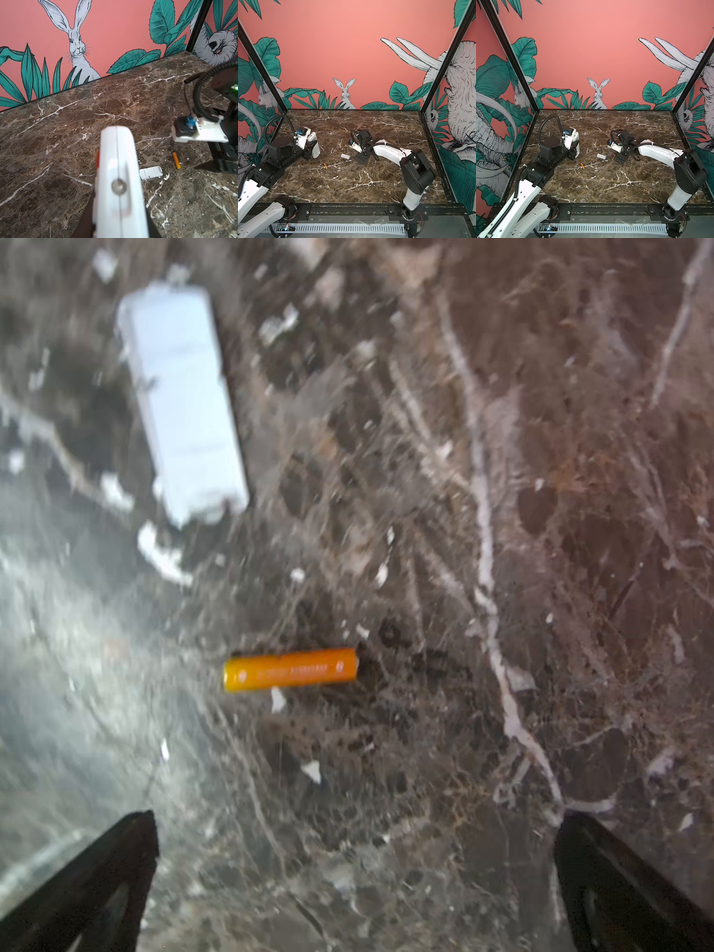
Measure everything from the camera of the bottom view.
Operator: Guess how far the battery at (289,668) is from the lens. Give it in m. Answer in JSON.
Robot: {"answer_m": 0.132}
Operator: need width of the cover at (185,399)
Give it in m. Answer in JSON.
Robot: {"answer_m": 0.027}
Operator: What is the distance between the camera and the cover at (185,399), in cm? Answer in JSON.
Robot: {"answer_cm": 12.2}
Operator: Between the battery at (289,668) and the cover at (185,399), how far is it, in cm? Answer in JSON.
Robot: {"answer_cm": 8.5}
